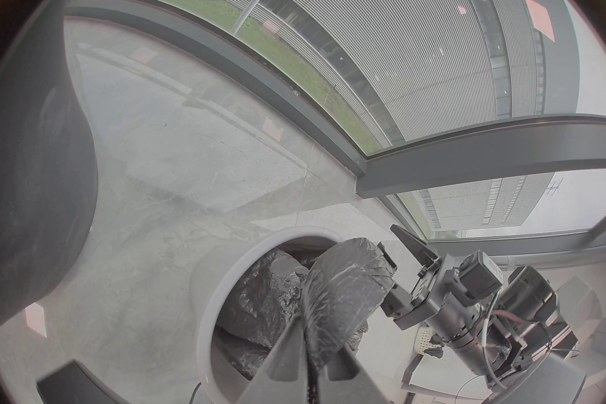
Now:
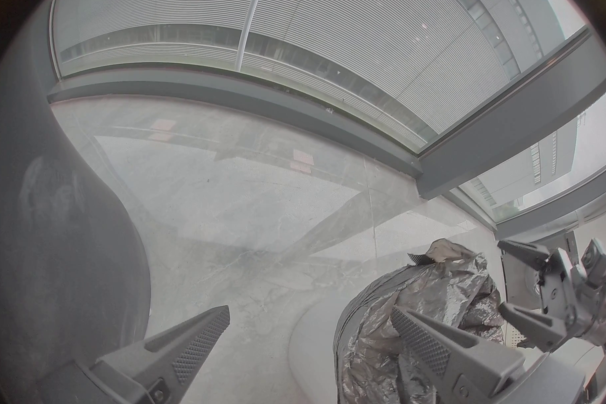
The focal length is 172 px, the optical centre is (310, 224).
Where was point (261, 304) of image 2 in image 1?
[182, 240]
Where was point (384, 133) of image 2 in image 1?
[341, 128]
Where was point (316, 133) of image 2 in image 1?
[276, 109]
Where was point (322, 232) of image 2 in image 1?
[250, 194]
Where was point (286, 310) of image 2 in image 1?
[202, 251]
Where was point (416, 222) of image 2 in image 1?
[343, 212]
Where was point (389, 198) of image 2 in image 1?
[324, 185]
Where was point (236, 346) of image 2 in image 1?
[154, 271]
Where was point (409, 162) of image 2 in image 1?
[355, 161]
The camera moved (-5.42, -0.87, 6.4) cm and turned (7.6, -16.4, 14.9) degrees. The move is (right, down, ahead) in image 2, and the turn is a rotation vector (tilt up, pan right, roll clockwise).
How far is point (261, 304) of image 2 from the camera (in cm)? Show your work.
In image 1: (182, 240)
Lens distortion: too large to triangulate
Depth by eye ≈ 25.2 cm
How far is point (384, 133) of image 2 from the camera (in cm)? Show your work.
In image 1: (341, 128)
Lens distortion: too large to triangulate
Depth by eye ≈ 49.5 cm
